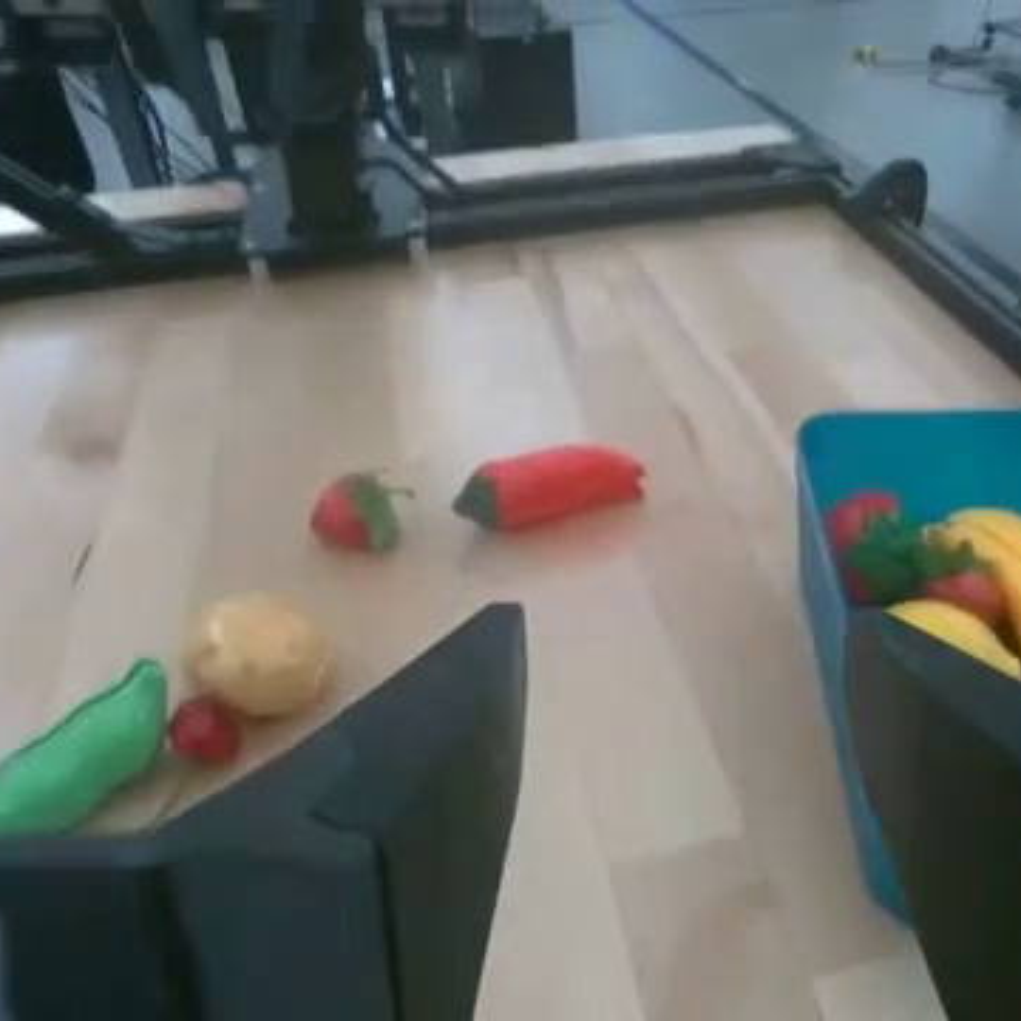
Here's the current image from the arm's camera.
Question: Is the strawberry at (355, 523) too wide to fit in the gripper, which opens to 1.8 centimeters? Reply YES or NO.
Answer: YES

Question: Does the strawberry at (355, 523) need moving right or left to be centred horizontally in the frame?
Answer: right

